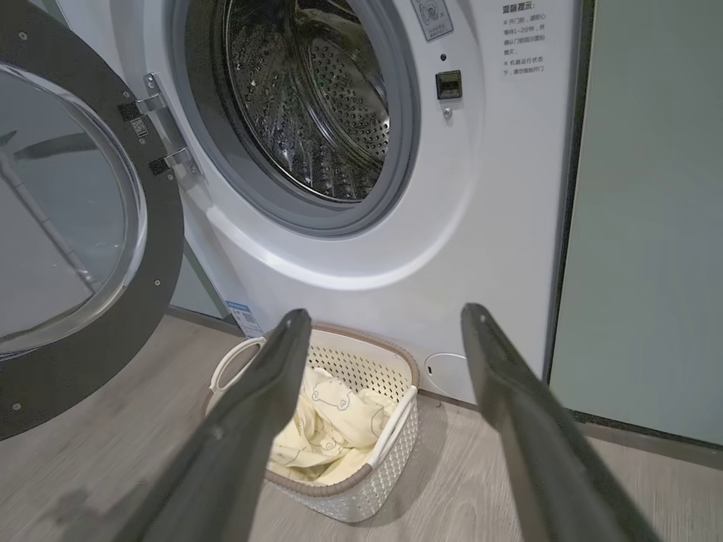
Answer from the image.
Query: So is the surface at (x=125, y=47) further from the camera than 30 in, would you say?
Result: No
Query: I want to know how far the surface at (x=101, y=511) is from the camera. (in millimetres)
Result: 603 mm
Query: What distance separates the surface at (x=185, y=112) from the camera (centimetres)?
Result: 50 cm
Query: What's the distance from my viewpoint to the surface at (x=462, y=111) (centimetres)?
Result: 32 cm
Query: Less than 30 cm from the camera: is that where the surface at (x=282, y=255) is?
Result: No
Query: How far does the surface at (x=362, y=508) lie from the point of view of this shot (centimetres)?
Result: 43 cm
